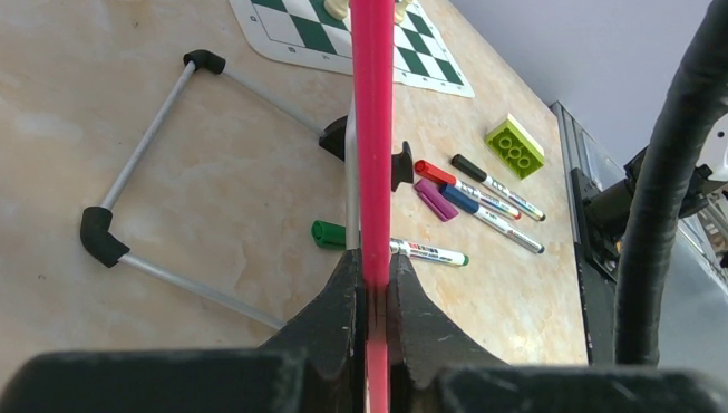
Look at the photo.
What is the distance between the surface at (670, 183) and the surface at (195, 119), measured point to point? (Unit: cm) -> My estimate is 24.7 cm.
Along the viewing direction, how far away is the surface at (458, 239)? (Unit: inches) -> 15.4 in, roughly.
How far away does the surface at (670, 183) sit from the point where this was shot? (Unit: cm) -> Estimated at 7.9 cm.
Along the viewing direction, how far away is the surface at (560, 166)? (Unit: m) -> Around 0.673 m.
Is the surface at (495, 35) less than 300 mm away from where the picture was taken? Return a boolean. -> False
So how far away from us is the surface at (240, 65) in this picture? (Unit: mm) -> The camera is 325 mm from the surface at (240, 65).
